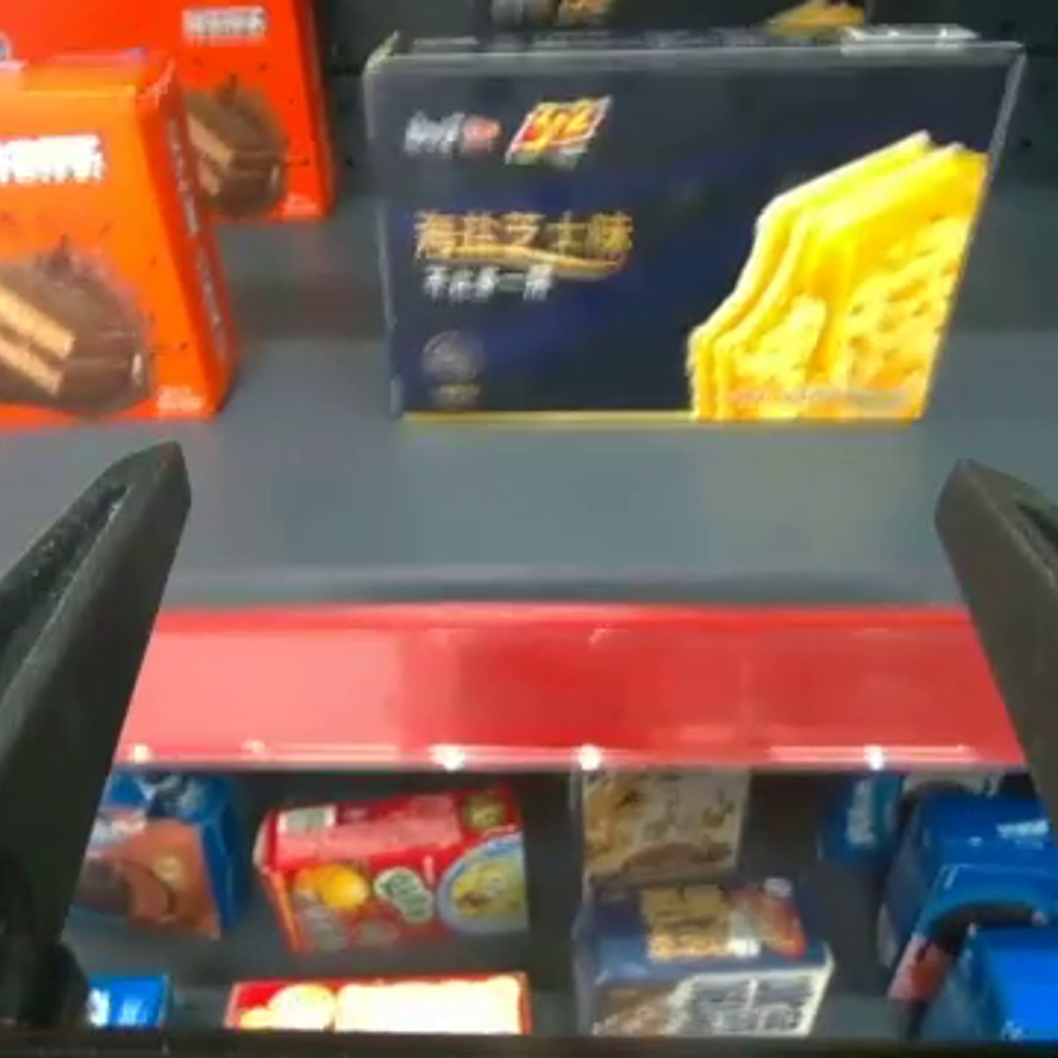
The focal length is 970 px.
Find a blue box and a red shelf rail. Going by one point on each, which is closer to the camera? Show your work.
Blue box: at (706, 959), depth ≈ 42.3 cm
Red shelf rail: at (459, 686), depth ≈ 23.9 cm
Compare the depths: 23.9 < 42.3
Answer: red shelf rail
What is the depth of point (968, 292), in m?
0.361
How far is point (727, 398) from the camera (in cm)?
28.5
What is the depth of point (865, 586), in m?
0.235
